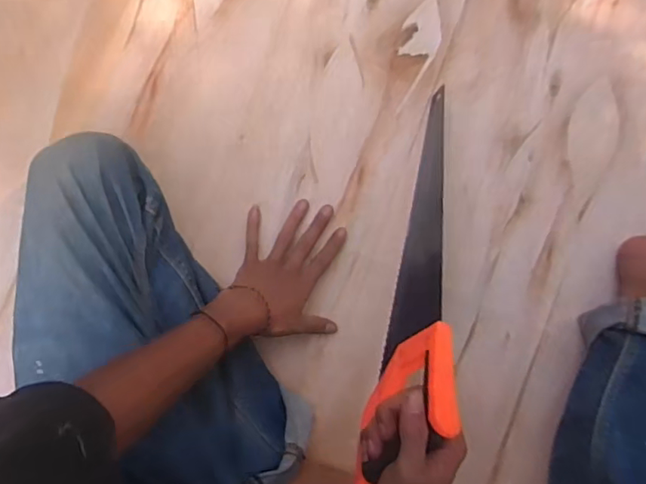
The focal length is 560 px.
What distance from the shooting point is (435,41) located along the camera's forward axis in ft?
2.350

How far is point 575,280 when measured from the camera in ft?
2.425

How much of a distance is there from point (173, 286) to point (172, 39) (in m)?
0.294

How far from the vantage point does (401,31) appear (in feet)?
2.314

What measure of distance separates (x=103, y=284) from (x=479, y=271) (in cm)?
45.4

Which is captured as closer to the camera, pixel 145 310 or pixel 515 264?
pixel 145 310

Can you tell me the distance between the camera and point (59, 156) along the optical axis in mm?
490

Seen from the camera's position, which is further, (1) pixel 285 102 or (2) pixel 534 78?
(2) pixel 534 78

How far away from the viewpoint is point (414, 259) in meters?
0.590

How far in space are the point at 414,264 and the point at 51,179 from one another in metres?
0.365

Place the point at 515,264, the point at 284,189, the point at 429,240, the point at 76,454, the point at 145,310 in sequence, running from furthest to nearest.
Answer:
the point at 515,264
the point at 284,189
the point at 429,240
the point at 145,310
the point at 76,454

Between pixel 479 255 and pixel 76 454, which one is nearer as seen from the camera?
pixel 76 454

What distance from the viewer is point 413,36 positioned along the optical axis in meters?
0.710

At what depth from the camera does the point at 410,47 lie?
70.7 cm

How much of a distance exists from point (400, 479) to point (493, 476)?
313mm

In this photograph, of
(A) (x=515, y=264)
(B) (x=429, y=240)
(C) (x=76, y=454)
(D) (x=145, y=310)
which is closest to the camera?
(C) (x=76, y=454)

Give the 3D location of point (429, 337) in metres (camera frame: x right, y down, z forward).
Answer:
(0.090, 0.082, 0.487)

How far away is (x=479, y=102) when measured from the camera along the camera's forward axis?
72.1 centimetres

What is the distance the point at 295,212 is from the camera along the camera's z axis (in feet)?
2.136

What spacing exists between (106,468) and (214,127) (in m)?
0.400

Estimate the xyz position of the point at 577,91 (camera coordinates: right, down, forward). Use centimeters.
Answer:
(32.7, -19.5, 77.0)

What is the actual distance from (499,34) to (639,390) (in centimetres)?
45.3

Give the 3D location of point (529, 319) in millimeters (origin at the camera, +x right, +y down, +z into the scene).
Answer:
(253, 97, 721)
